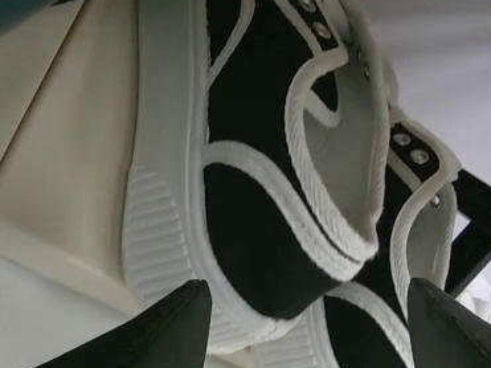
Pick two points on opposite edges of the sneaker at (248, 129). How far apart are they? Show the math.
Real size ≈ 9.9 cm
Edges: (138, 122), (386, 138)
Size in pixels = sqrt((386 - 138)^2 + (138 - 122)^2) = 249 px
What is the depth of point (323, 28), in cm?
20.8
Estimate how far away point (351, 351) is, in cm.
21.7
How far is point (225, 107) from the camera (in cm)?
18.4
